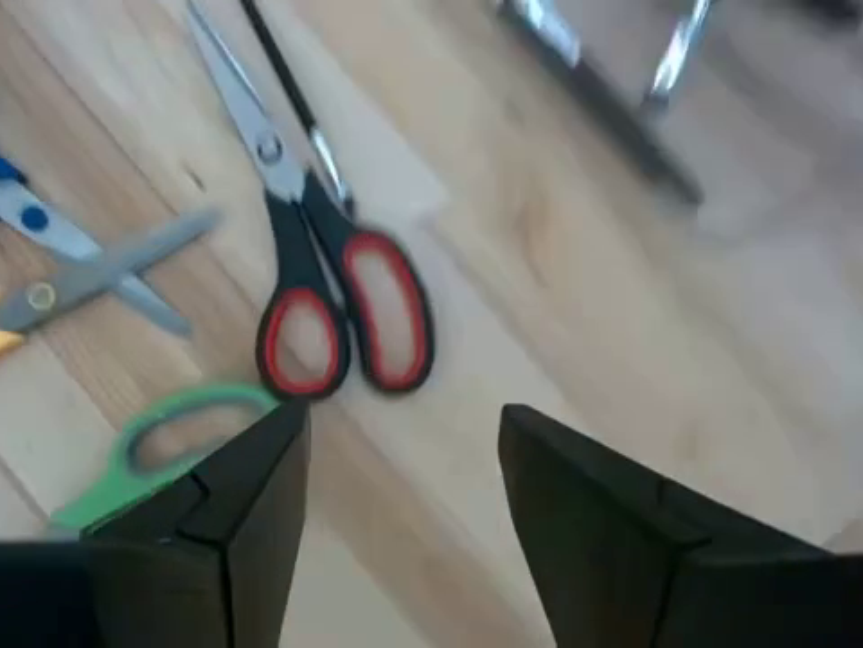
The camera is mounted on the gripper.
To increase the gap between the black scissors at column 306, row 215 and the green scissors at column 126, row 485 by moving only the black scissors at column 306, row 215, do I sweep it left or right in the image?
right
Once the picture is rotated 180 degrees, which would have the smaller top-origin y pixel value, the green scissors at column 126, row 485 or the black scissors at column 306, row 215?
the green scissors
Seen from the camera, is the motion right or left when the hand shifts sideways from where the green scissors at column 126, row 485 is to where the black scissors at column 306, row 215 is?
right
A curtain is raised over the photo from its bottom edge. Which of the green scissors at column 126, row 485 or the black scissors at column 306, row 215 gets covered first?
the green scissors
